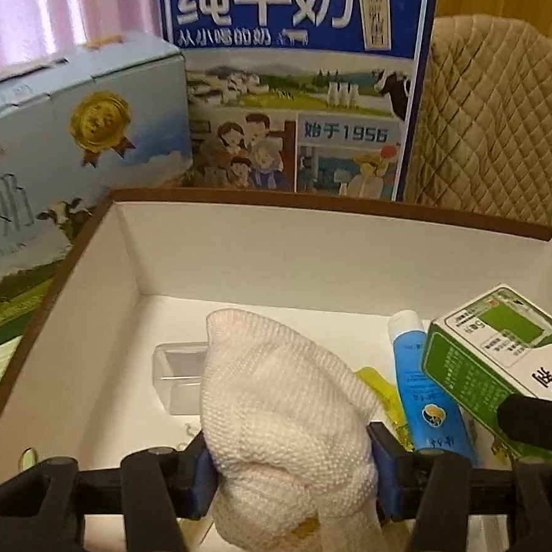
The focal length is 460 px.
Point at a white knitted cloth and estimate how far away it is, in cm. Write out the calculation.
Position in the image: (286, 414)
Opposite edges: (204, 437), (367, 429)
Size in pixels = sqrt((367 - 204)^2 + (437 - 429)^2) = 163 px
Physical size: about 4.7 cm
Depth = focal length * physical size / size in pixels = 460 * 4.7 / 163 = 13.3 cm
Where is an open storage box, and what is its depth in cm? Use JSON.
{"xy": [343, 245], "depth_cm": 34.0}
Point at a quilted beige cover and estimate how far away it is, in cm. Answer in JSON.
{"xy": [497, 108], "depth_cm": 54.9}
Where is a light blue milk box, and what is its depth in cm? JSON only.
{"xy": [19, 185], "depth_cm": 28.4}
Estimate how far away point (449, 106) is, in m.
0.522
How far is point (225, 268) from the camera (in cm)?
37.0
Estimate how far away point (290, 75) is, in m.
0.356
